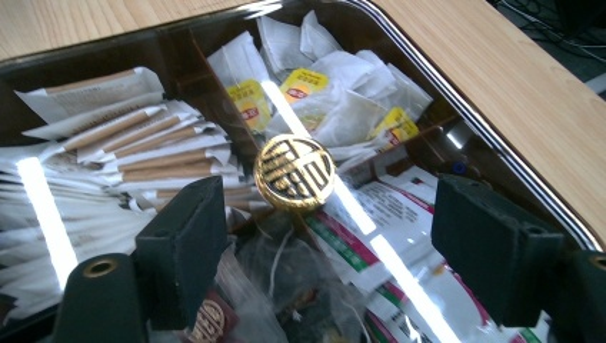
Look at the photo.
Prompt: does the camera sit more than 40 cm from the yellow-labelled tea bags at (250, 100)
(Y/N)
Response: N.

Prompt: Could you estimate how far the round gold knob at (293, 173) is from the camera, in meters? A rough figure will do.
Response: Estimated at 0.12 m.

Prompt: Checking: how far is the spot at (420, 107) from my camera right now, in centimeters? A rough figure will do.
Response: I'd estimate 21 cm.

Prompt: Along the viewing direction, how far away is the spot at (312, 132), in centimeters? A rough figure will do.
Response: The depth is 18 cm.

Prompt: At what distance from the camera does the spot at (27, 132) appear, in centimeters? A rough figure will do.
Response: Around 16 cm.

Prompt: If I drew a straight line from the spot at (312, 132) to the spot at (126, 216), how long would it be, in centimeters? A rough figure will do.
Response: My estimate is 10 cm.

